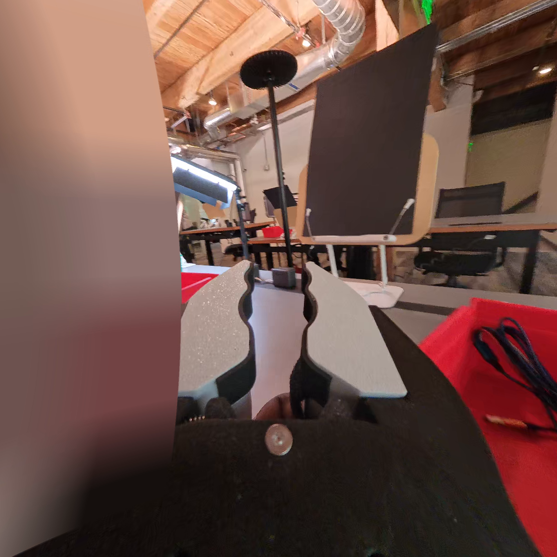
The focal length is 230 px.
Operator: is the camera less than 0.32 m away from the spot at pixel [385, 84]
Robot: Nope.
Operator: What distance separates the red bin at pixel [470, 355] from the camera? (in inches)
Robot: Around 12 in.
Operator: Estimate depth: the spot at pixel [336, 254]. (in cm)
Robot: Around 259 cm.
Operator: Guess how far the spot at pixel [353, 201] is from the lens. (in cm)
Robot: Around 58 cm.
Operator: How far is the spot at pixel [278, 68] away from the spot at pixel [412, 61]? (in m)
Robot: Around 1.43 m.
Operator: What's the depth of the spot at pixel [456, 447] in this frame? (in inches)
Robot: Around 2 in.
